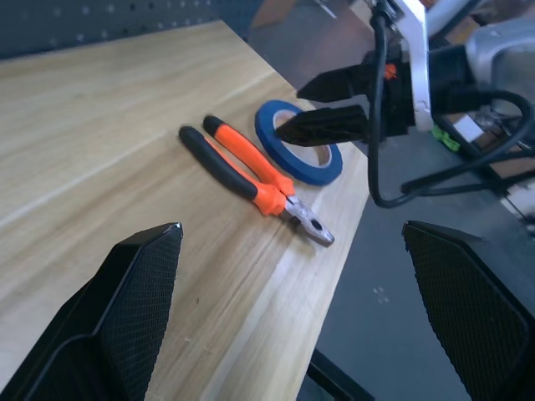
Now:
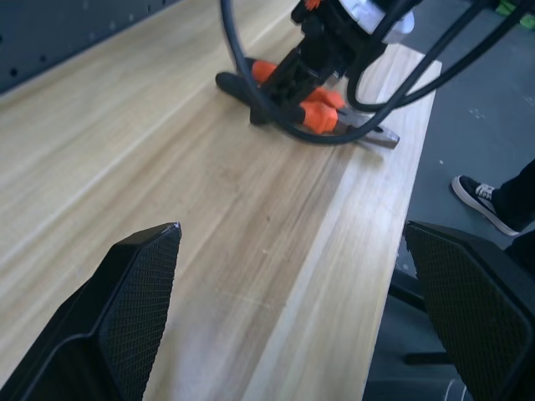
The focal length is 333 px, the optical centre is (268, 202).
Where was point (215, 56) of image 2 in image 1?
[181, 104]
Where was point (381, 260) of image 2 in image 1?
[296, 363]
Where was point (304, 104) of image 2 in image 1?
[258, 183]
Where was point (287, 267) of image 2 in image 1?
[206, 361]
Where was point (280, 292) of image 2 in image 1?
[193, 390]
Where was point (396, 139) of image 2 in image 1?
[331, 239]
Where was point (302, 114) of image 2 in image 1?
[253, 192]
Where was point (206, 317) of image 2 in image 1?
out of view
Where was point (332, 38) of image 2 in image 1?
moved
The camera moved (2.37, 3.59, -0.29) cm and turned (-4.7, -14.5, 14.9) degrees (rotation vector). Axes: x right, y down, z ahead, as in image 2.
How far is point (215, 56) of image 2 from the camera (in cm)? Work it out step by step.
Same point in image 1: (181, 104)
Lens distortion: small
With the camera's turn undone = (181, 104) rotated by (4.7, 14.5, -14.9) degrees = (240, 93)
Disparity in y = 93 - 56 = 37 px
Pixels from centre = 93 - 202 = -109 px
Depth = (focal length * move down - pixels from centre * move ahead) / disparity = (333 * 3.59 - (-109) * (-0.29)) / 37 = (1195.47 - 31.61) / 37 = 1163.86 / 37 = 31.5 cm
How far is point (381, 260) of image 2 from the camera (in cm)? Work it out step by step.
Same point in image 1: (296, 363)
Lens distortion: small
With the camera's turn undone = (296, 363) rotated by (4.7, 14.5, -14.9) degrees = (421, 317)
Disparity in y = 317 - 260 = 57 px
Pixels from centre = 317 - 202 = 115 px
Depth = (focal length * move down - pixels from centre * move ahead) / disparity = (333 * 3.59 - 115 * (-0.29)) / 57 = (1195.47 - (-33.35)) / 57 = 1228.82 / 57 = 21.6 cm
